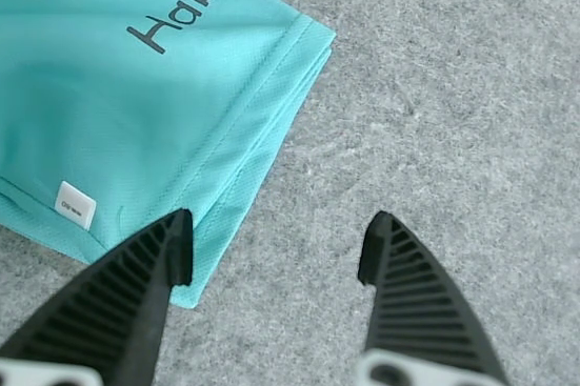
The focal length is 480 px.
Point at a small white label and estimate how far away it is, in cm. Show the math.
Pixel: (76, 205)
Opposite edges: (58, 194), (92, 217)
Size in the image = sqrt((92 - 58)^2 + (217 - 194)^2) = 41 px
True size: about 1.6 cm
Distance = focal length * true size / size in the image = 480 * 1.6 / 41 = 18.7 cm
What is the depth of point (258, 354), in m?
0.200
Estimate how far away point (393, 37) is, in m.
0.250
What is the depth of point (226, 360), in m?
0.198
